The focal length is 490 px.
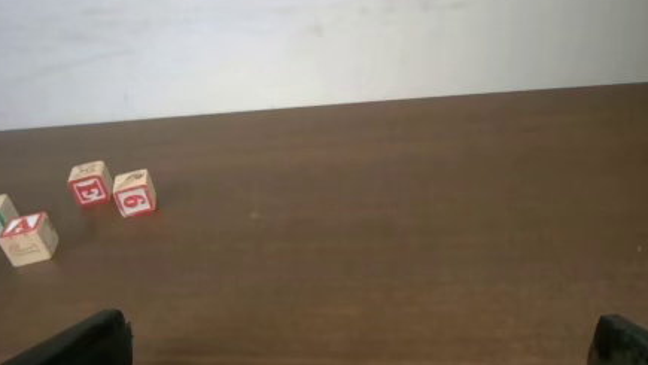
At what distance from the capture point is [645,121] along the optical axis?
486mm

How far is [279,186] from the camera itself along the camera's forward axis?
1.557 feet

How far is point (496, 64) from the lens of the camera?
1.898ft

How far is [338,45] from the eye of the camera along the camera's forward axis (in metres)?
0.589

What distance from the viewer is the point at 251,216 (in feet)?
1.440

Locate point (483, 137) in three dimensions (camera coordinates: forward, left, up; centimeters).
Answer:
(50.5, -17.1, 4.8)

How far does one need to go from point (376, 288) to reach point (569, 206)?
181 millimetres

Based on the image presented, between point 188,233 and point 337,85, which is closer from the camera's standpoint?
point 188,233

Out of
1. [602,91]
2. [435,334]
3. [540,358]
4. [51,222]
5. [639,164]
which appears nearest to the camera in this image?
[540,358]

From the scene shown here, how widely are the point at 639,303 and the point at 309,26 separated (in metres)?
0.447

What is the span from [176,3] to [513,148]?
424mm

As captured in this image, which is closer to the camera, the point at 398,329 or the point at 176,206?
the point at 398,329

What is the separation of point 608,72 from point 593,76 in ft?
0.059

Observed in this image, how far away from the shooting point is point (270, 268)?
37.6 centimetres

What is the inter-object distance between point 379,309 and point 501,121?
0.992 ft

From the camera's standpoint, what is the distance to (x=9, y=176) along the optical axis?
573 mm

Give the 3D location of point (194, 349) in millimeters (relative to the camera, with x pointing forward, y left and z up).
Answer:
(321, 82, -107)

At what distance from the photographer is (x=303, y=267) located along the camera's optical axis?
0.372 metres

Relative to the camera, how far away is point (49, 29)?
618mm

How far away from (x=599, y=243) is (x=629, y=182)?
0.316ft

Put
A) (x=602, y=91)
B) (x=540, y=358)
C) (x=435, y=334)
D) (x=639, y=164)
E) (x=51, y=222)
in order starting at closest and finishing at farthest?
(x=540, y=358)
(x=435, y=334)
(x=639, y=164)
(x=51, y=222)
(x=602, y=91)

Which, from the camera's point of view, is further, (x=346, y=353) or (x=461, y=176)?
(x=461, y=176)

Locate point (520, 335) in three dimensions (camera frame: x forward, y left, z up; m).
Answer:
(0.290, -0.120, -0.094)
